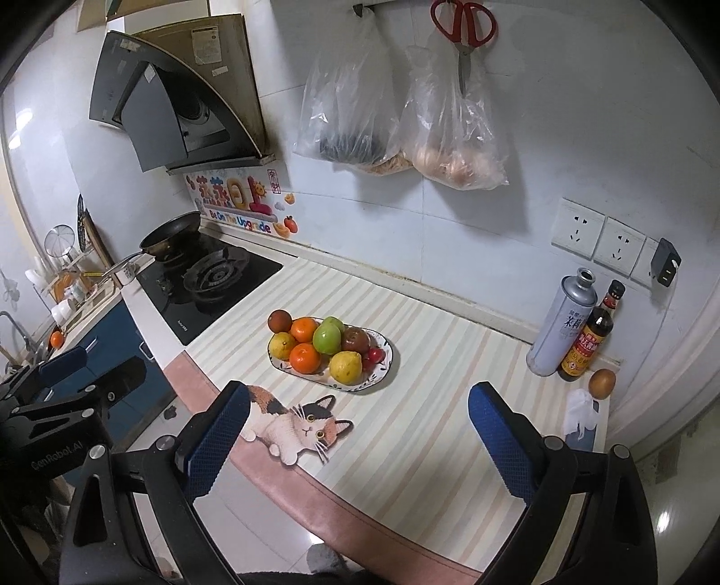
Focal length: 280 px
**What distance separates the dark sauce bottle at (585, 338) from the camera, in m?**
around 0.390 meters

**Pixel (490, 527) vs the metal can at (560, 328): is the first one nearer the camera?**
yes

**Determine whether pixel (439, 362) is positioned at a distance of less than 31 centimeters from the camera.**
no

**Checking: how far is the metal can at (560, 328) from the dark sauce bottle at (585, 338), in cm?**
around 6.7 centimeters

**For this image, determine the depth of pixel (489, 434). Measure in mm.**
around 92 millimeters

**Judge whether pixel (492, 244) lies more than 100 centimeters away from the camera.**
no

